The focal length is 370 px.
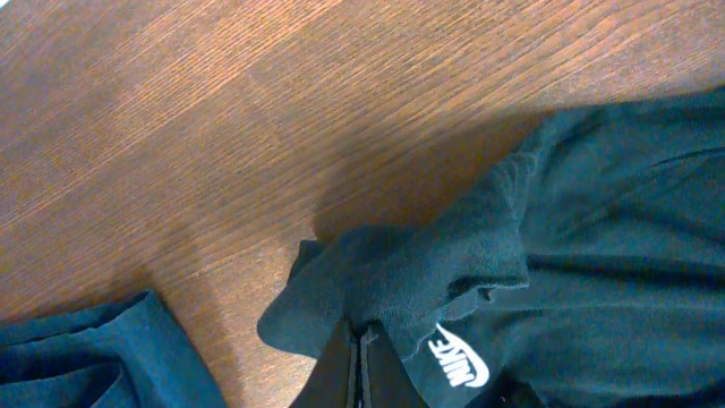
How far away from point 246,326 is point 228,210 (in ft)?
0.260

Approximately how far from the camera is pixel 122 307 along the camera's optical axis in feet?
0.813

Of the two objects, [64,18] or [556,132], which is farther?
[64,18]

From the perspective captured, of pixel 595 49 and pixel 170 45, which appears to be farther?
pixel 170 45

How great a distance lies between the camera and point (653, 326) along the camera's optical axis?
0.634ft

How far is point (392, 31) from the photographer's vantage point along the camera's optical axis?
0.704 feet

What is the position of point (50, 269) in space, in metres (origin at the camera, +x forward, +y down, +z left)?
(0.279, 0.049, 0.241)

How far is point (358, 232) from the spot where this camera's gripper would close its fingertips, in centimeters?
11.3

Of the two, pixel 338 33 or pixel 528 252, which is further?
pixel 338 33

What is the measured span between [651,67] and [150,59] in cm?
30.3

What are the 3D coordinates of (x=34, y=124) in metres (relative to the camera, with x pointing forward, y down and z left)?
(0.274, -0.061, 0.248)

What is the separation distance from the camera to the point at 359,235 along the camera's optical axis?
0.668ft

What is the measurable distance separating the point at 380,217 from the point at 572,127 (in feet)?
0.382

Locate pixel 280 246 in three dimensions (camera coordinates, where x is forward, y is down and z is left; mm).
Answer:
(238, 27, 54)

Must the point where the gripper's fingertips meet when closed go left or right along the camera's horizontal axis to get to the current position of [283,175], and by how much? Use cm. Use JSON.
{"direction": "left", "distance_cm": 5.0}

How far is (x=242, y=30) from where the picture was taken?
0.768 feet

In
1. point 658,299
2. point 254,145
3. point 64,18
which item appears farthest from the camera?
point 64,18

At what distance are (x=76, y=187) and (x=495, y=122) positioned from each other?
0.296 meters

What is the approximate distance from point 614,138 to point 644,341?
0.109 m

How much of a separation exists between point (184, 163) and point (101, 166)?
69mm

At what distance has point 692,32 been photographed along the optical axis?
0.183m

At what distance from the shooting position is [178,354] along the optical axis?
23.0 centimetres

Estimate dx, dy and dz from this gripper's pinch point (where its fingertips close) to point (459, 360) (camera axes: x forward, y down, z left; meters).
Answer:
(0.111, 0.054, -0.055)

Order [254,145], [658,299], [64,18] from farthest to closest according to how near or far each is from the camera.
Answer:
[64,18]
[254,145]
[658,299]

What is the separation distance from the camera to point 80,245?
272 mm

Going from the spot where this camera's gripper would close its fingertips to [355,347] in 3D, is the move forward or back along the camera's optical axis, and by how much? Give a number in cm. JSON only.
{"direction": "back", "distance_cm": 2.0}

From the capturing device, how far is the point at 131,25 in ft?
0.825
